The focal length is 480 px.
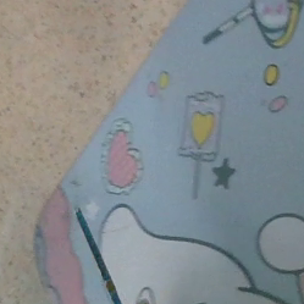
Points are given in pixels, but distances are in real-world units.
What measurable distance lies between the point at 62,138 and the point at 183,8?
111mm

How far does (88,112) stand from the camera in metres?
0.273

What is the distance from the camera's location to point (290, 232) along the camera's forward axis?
8.4 centimetres

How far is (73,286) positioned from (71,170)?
0.065m

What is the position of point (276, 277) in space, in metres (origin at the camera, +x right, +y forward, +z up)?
(0.022, 0.085, -0.022)

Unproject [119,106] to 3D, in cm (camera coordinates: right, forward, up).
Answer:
(-1.7, 24.7, 2.3)

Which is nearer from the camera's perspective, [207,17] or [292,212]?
[292,212]

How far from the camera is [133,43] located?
0.830 ft

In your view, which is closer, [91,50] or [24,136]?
[91,50]

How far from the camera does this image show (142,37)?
0.816 feet

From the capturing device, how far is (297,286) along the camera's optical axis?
0.081 meters

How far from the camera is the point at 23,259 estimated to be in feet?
0.989

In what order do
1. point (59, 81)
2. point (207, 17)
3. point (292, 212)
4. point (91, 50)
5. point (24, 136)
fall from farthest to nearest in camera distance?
point (24, 136), point (59, 81), point (91, 50), point (207, 17), point (292, 212)

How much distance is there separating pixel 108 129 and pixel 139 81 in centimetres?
3.2

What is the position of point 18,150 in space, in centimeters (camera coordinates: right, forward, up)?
(-9.3, 33.0, 0.1)

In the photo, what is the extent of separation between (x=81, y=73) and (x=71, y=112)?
2.4 cm

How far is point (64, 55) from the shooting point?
0.304 meters

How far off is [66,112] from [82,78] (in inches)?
0.92

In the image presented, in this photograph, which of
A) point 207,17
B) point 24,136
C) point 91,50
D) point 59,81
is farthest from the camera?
point 24,136

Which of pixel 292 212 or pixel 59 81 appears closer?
pixel 292 212

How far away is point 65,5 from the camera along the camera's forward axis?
0.312 m

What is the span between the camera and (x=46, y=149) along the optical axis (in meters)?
0.302

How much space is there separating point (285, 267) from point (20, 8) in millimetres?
331
